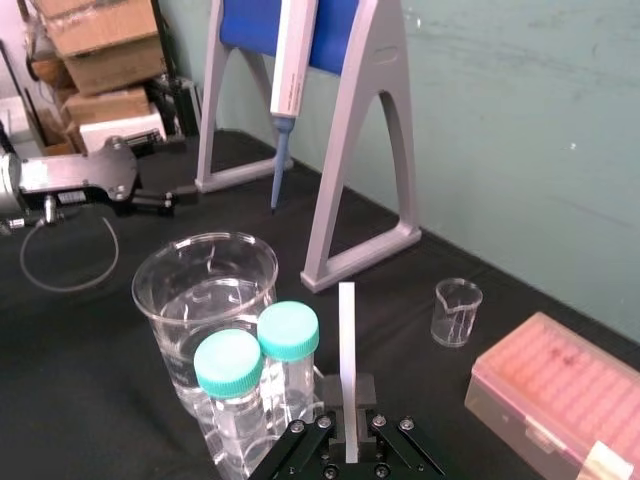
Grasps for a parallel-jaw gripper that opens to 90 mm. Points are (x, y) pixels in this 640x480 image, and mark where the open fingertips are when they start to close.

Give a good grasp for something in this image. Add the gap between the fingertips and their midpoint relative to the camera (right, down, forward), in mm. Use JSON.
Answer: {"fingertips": [[420, 308], [486, 327]], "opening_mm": 60, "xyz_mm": [117, 65, 357]}

